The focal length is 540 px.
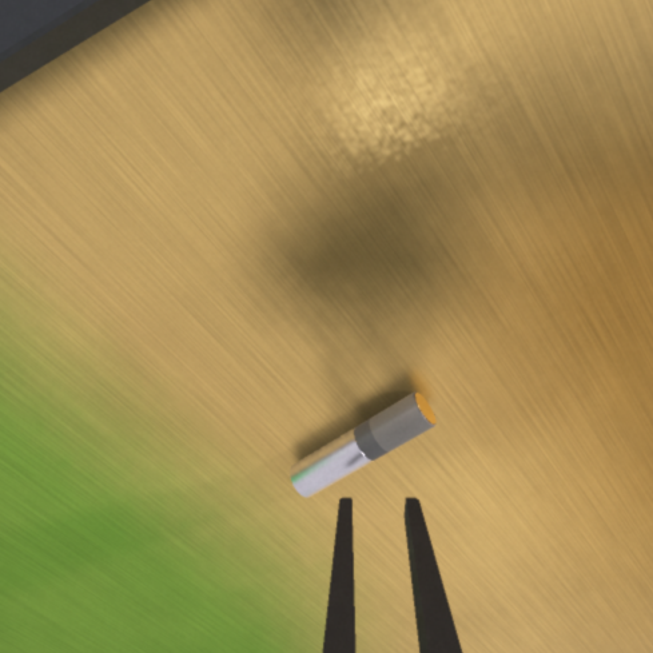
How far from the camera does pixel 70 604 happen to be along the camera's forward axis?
200 mm

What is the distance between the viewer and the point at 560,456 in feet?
0.51

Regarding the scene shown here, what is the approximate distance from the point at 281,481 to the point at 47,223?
96 millimetres

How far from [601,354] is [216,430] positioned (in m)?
0.11

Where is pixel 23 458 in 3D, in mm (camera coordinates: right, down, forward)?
(-91, 40, 164)

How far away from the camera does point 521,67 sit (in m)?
0.11

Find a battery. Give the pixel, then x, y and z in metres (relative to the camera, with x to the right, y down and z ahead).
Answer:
(362,445), at (0.010, 0.032, 0.144)

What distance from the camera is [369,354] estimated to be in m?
0.14

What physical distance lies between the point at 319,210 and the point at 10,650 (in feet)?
0.73

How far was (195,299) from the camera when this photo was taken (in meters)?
0.13

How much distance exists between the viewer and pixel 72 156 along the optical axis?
4.65 inches

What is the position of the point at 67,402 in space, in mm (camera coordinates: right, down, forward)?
(-72, 21, 152)

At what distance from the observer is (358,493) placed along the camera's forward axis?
0.547ft

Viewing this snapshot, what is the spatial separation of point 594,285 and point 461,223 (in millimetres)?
37

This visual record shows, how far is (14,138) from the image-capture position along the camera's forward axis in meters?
0.12
